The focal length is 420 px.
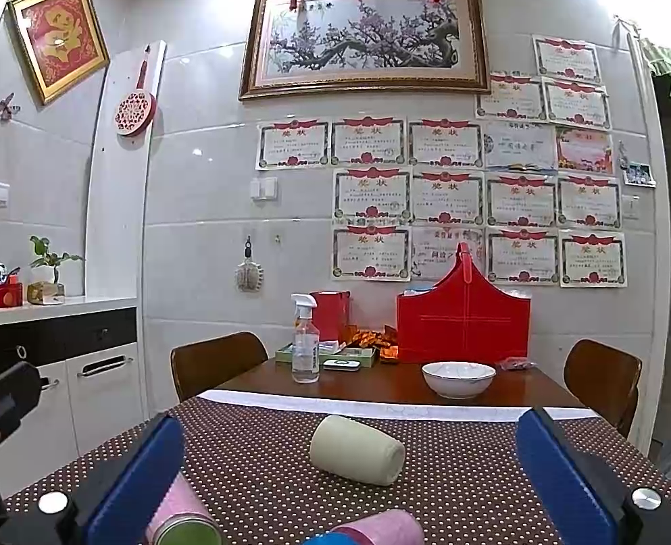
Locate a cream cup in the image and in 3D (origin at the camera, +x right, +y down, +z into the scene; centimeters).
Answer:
(358,450), at (2.7, 21.9, 48.2)

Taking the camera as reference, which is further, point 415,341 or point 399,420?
point 415,341

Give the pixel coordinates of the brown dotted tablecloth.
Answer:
[280,486]

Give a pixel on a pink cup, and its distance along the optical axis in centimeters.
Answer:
(392, 540), 29.1 centimeters

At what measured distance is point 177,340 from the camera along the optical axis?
163.9 centimetres

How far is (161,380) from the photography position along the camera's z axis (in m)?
1.65

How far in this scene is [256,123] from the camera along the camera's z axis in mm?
1578

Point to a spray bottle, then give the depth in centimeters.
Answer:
(305, 341), 102.5 centimeters

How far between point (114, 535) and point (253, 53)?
71.88 inches

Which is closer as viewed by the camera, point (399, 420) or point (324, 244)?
point (399, 420)

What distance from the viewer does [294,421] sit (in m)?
0.72

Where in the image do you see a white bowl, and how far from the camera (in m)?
[459,379], 0.837 m

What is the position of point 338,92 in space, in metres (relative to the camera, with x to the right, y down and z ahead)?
(0.006, -0.697, 1.511)

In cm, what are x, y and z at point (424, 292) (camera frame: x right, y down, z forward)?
(27.0, 6.1, 125.9)

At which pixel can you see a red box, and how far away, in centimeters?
(463, 317), 121.3 centimeters

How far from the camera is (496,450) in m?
0.57

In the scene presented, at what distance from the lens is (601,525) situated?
60mm

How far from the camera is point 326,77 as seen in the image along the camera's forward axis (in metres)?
1.51

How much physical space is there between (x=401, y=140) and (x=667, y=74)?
48.43 inches

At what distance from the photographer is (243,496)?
0.45 m

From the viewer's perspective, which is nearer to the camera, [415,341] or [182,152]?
[415,341]

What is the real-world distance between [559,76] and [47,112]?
211.2 cm

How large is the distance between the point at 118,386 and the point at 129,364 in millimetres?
115
